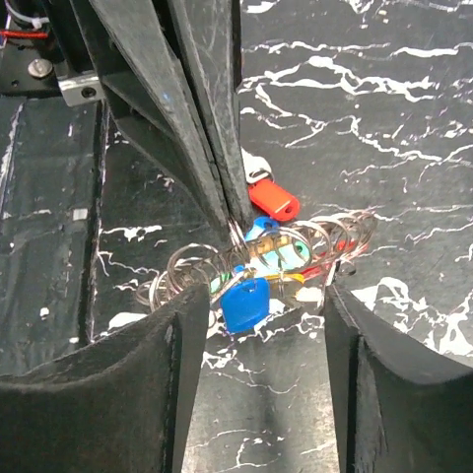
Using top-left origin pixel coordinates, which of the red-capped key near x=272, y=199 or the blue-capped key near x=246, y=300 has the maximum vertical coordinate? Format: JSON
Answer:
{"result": "the blue-capped key"}
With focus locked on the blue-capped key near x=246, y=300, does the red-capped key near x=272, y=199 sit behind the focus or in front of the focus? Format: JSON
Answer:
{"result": "behind the focus"}
